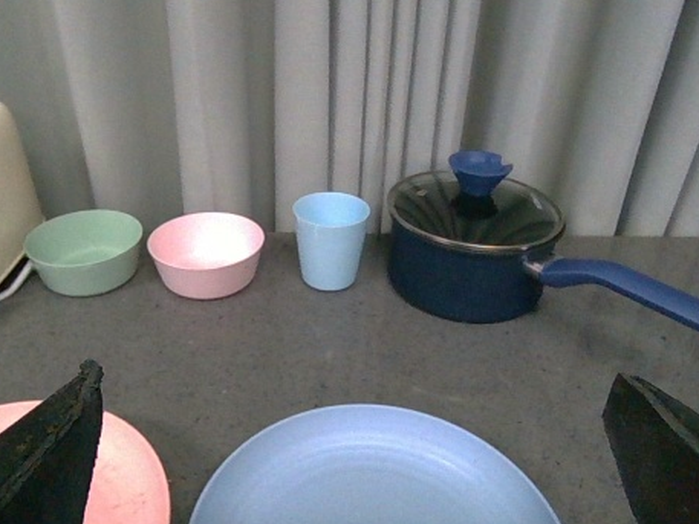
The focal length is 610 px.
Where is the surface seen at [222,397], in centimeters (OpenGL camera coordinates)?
(-10.2, -10.9, -48.3)

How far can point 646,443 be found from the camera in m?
0.094

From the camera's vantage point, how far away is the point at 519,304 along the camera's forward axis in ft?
1.930

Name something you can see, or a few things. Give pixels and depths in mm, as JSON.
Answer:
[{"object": "pink plate", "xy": [127, 494], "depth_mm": 374}, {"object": "long handle", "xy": [643, 298], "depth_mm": 475}]

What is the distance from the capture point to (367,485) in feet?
1.347

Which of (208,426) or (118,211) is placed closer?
(208,426)

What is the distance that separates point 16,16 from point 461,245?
51.0cm

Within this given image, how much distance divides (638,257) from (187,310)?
1.650ft

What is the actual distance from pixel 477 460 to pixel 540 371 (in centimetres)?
14.6

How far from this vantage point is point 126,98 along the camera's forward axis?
0.641 metres

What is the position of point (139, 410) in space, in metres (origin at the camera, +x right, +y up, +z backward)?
(-0.164, -0.116, -0.465)

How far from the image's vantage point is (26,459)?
0.240 feet

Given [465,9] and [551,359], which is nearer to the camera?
[551,359]

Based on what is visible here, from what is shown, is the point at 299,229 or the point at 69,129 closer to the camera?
the point at 299,229

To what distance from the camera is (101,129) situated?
0.640 m

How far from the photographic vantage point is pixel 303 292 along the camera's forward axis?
0.616m

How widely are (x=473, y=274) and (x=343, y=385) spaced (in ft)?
0.510

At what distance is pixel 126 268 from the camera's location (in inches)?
23.69
